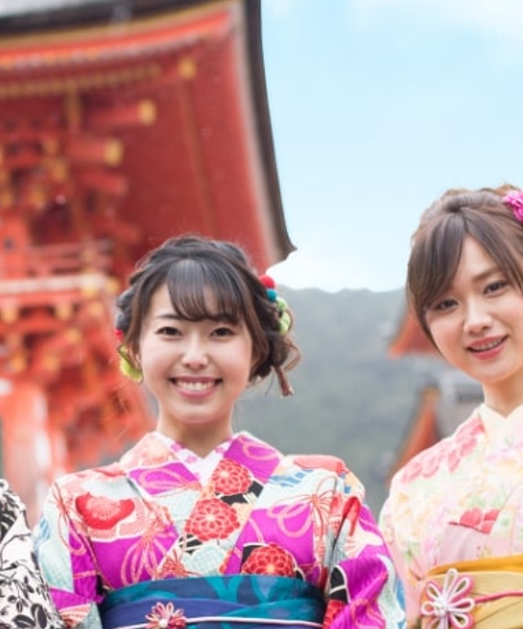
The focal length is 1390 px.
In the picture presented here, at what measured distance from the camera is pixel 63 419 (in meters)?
10.3

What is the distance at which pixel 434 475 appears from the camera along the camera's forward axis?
2.69 metres

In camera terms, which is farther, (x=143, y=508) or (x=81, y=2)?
(x=81, y=2)

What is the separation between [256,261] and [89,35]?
662 cm

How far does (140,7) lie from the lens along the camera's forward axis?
28.5ft

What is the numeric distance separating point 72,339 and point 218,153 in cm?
204

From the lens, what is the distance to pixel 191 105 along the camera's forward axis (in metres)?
9.69

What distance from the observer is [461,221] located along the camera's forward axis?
2.65 meters

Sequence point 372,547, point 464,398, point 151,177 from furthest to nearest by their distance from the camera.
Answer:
1. point 464,398
2. point 151,177
3. point 372,547

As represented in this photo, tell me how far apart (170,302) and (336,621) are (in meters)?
0.61

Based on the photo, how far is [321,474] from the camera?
7.77 ft

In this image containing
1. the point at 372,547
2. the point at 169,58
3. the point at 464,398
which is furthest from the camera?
the point at 464,398

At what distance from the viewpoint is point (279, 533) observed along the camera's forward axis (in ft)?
7.42

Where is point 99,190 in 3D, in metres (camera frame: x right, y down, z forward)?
(-1.16, -0.89, 10.03)

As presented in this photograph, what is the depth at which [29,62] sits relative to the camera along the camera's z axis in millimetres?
8860

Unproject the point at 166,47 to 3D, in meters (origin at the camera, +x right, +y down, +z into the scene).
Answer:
(-0.60, -1.68, 8.92)

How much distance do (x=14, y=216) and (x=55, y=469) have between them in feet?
6.11

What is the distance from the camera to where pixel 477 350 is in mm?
2639

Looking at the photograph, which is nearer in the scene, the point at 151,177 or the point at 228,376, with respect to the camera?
the point at 228,376

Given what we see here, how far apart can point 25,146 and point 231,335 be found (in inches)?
289

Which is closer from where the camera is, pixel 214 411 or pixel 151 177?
pixel 214 411

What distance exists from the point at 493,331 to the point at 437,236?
21cm

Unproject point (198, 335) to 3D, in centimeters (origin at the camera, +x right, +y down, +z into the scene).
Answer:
(-11, 4, 239)
